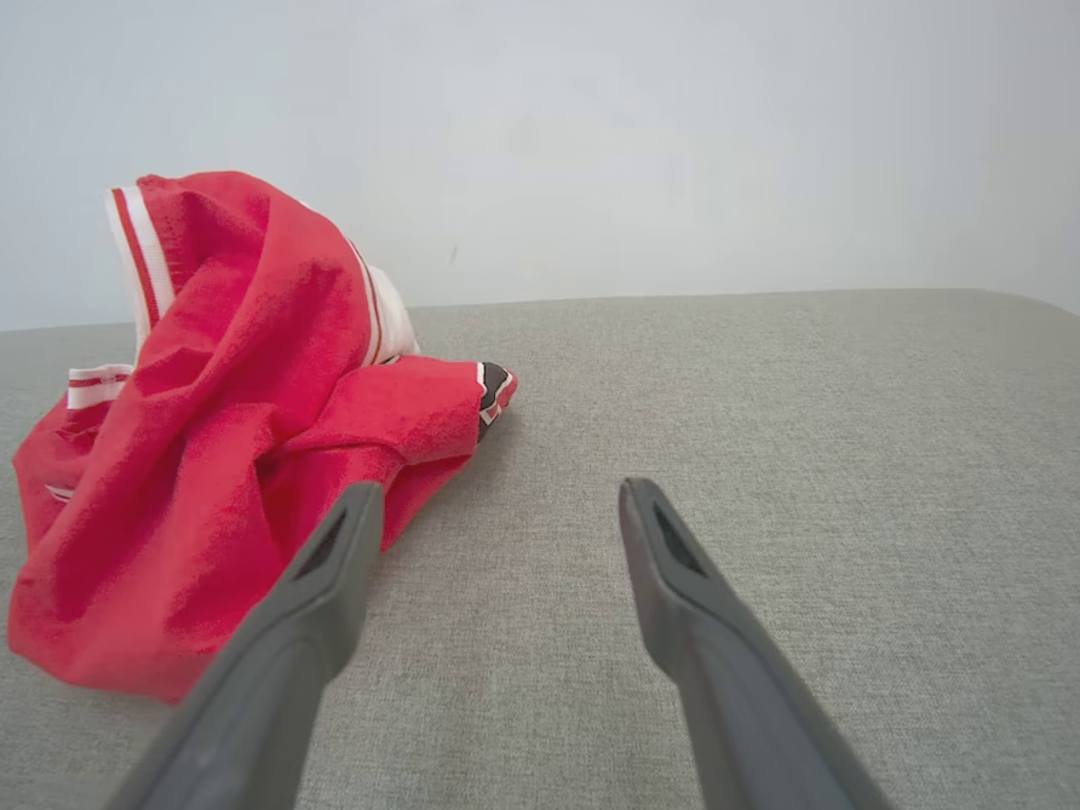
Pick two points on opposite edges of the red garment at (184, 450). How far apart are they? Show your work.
Actual size ≈ 17.5 cm
Edge pixels: (16, 650), (354, 249)
Size in pixels = √((354 - 16)² + (650 - 249)²) = 524 px
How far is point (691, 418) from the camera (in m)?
0.289
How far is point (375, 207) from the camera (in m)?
0.596
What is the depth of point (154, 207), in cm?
21.1
